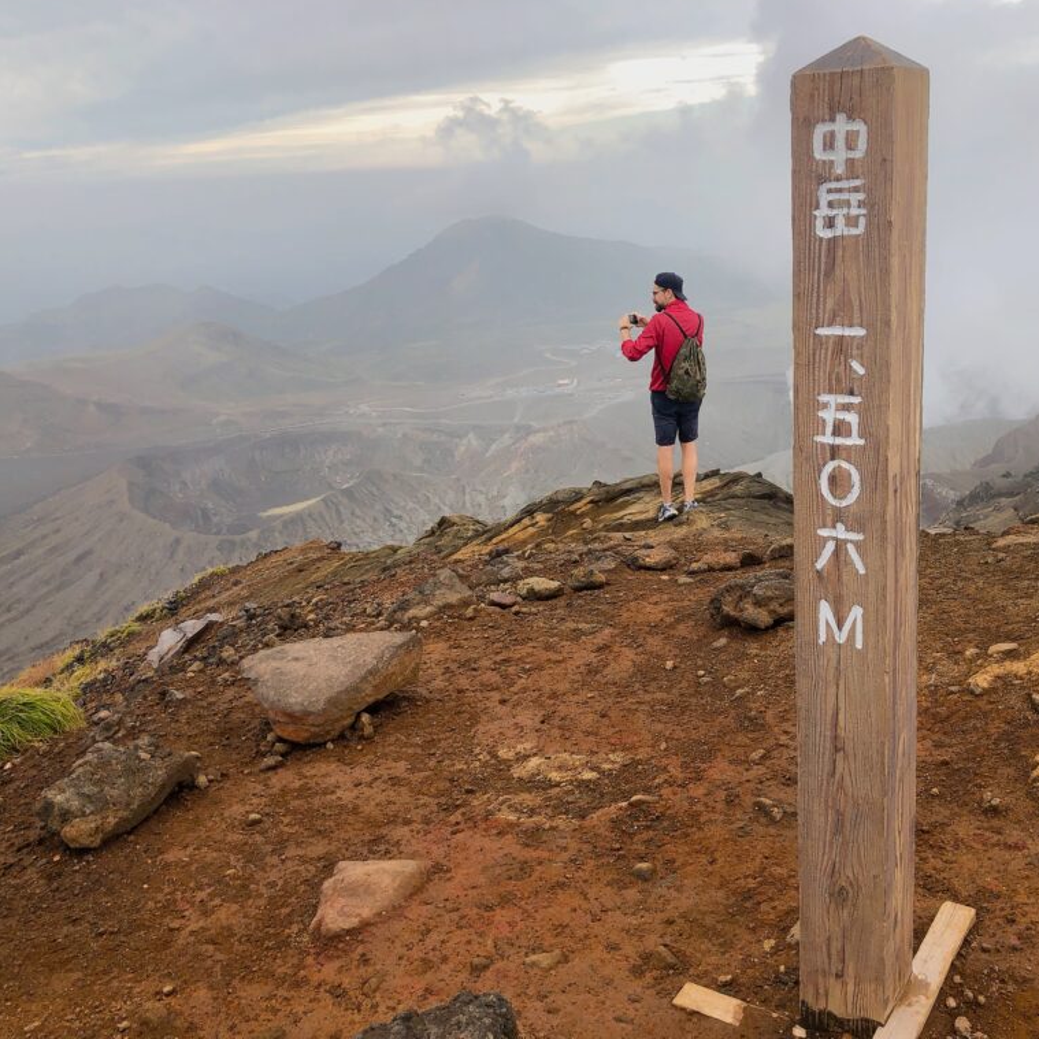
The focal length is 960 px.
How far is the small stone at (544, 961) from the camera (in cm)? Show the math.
Endpoints: (524, 964), (565, 958)
Physical size ~ 16.6 cm
Size in pixels = sqrt((565 - 524)**2 + (964 - 958)**2) = 41 px
Depth = focal length * physical size / size in pixels = 960 * 16.6 / 41 = 388.7 cm
